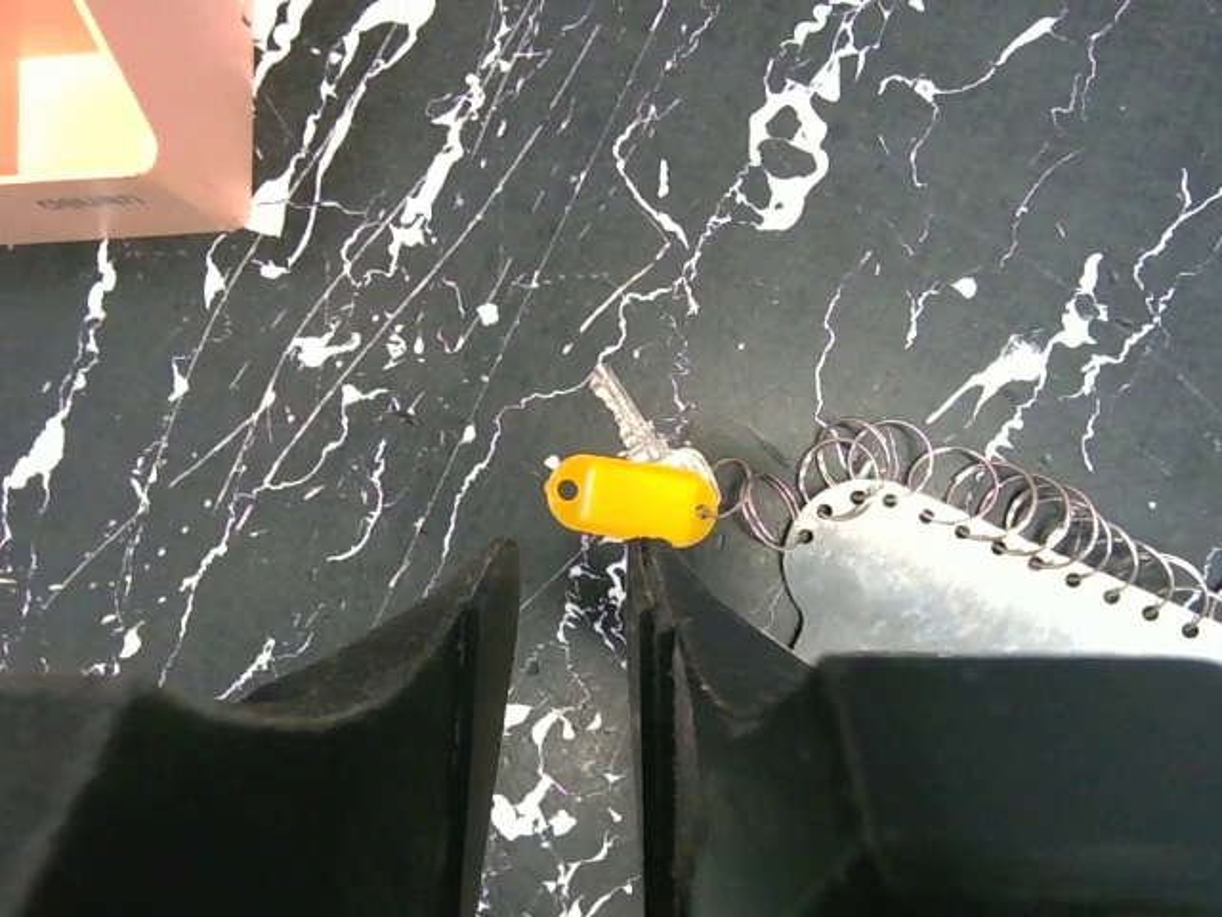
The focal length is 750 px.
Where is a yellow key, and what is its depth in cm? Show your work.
Pixel: (613, 497)
Opposite edges: (546, 487), (714, 513)
Span in pixels = sqrt((714 - 546)**2 + (513 - 487)**2) = 170 px
Physical span ~ 4.9 cm
Distance from the camera = focal length * physical span / span in pixels = 750 * 4.9 / 170 = 21.6 cm
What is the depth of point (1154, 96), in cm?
20.3
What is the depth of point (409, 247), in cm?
22.8
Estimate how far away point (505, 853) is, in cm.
21.6
